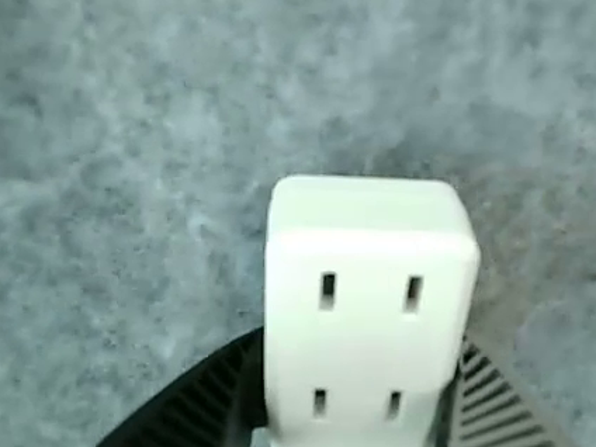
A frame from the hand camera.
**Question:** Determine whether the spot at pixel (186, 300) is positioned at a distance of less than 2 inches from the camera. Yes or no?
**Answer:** no

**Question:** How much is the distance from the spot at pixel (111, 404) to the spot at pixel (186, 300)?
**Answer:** 1.1 inches

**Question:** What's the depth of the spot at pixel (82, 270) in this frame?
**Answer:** 4.6 inches

